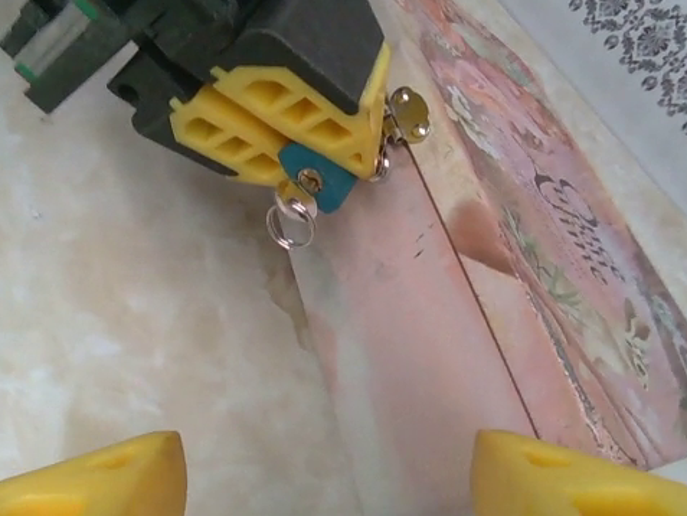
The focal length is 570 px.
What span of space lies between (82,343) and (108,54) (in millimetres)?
131

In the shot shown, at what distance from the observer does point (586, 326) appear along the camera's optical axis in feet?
0.591

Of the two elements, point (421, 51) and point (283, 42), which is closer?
point (283, 42)

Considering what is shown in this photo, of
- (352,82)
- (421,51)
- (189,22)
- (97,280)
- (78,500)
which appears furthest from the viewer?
(97,280)

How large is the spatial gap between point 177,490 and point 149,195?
212 mm

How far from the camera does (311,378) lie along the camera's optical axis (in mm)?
265

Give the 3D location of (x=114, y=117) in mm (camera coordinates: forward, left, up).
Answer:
(294, 122, 75)

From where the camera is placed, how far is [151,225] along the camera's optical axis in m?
0.269

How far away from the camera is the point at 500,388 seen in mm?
160

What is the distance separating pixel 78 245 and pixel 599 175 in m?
0.436

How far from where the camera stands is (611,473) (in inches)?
2.98

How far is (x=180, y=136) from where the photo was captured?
16.3 cm

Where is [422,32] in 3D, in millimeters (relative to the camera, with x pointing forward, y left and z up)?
(227, -32, 91)

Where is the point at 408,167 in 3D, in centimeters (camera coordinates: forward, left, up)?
(19.1, -2.2, 3.0)

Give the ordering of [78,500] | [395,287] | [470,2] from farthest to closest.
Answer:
1. [470,2]
2. [395,287]
3. [78,500]

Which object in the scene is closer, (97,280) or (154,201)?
(97,280)

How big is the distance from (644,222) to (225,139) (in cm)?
44.4

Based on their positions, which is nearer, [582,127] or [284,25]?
[284,25]

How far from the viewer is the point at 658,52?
56.2 centimetres

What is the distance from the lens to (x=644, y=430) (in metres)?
0.166

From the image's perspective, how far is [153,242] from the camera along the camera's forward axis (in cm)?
26.4

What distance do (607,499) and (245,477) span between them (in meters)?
0.178

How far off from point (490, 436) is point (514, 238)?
0.101 meters
